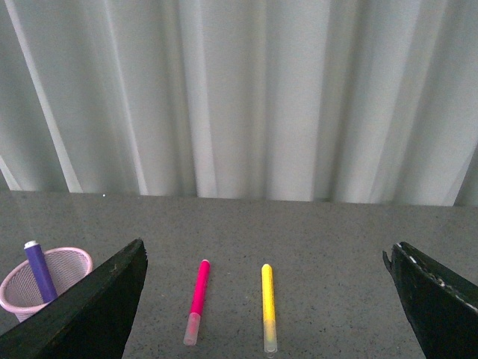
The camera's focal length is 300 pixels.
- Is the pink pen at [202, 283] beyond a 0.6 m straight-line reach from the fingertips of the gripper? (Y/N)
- N
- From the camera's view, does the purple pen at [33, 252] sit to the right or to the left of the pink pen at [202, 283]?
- left
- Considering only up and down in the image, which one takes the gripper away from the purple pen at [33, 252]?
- up
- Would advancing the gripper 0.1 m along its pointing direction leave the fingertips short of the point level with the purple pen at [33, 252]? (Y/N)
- Y
